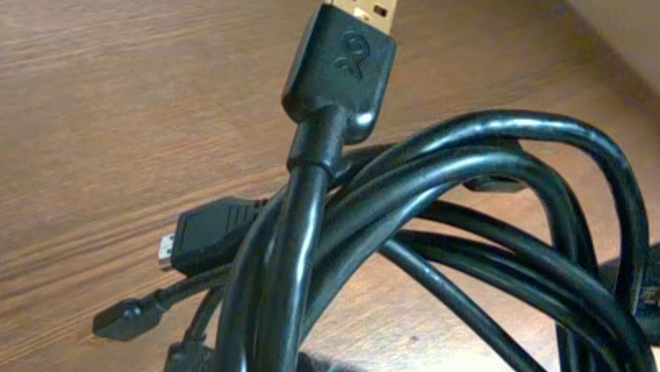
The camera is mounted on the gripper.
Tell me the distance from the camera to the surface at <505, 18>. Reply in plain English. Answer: That's 700 mm.
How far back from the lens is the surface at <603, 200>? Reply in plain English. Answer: The camera is 570 mm from the surface at <603, 200>.
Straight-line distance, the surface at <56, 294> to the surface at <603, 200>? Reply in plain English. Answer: Straight line: 515 mm.
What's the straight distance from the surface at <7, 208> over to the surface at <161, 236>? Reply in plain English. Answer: Roughly 99 mm in a straight line.
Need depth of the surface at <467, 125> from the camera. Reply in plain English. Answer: It's 111 mm away.
